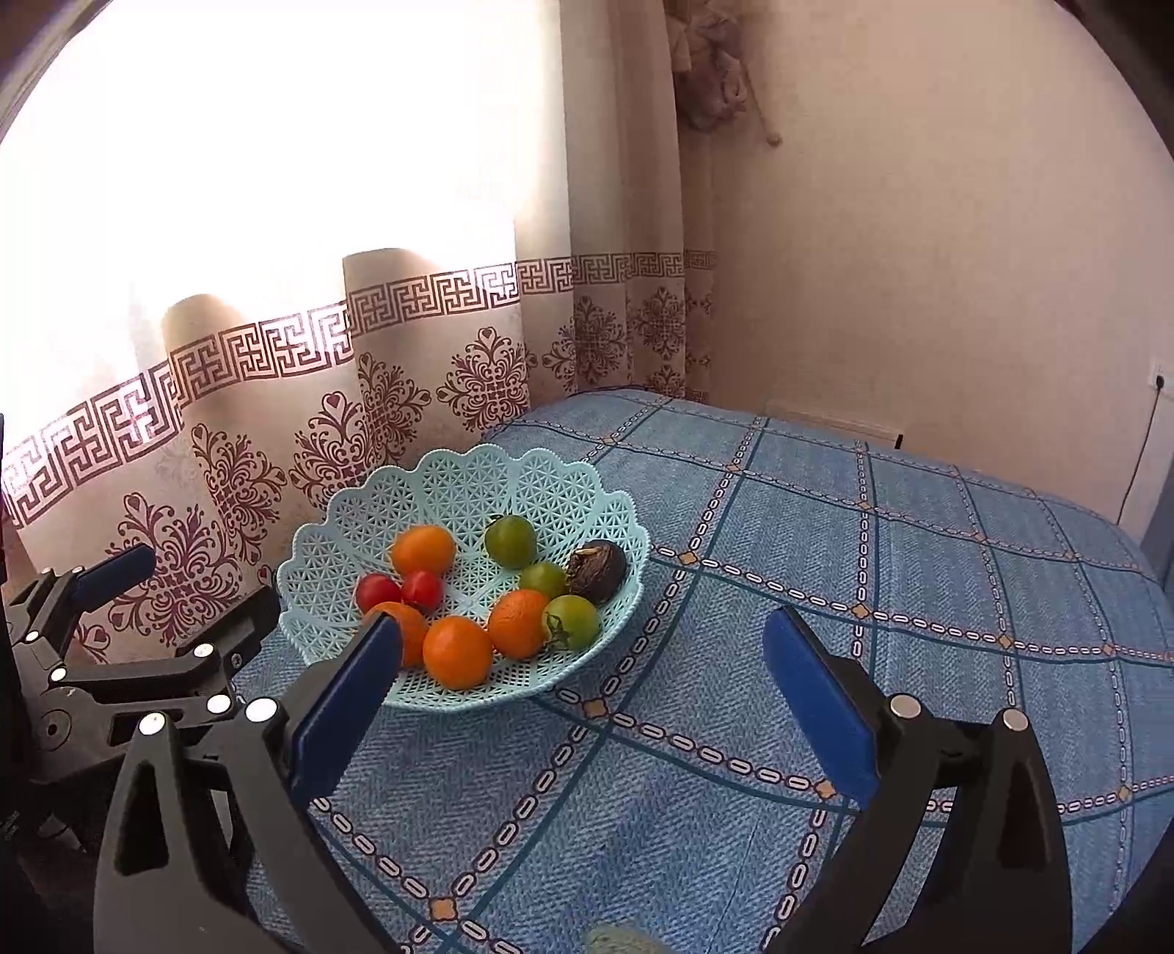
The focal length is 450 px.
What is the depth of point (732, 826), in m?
0.152
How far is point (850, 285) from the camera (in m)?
0.930
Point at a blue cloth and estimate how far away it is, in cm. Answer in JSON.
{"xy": [662, 796], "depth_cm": 16.7}
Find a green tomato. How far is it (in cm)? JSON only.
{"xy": [569, 617], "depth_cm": 20.9}
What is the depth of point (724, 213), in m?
1.002
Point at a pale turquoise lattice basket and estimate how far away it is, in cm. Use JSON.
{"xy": [458, 492], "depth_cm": 33.3}
